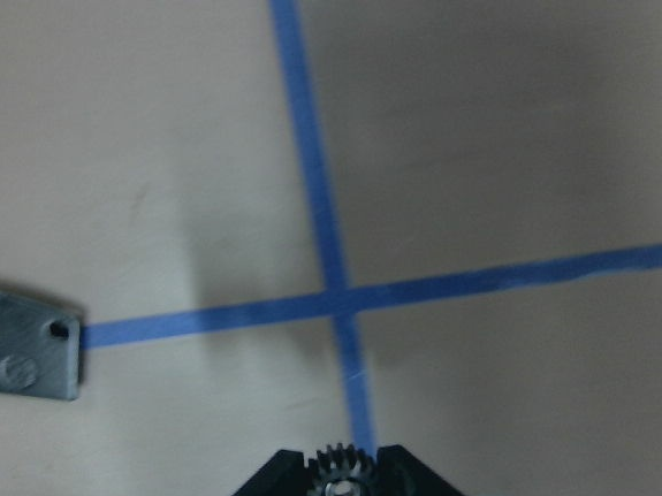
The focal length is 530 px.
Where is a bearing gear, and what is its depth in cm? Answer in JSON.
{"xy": [341, 495], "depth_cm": 14.3}
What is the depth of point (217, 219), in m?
0.208
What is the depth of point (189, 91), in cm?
20.0
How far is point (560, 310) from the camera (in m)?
0.215
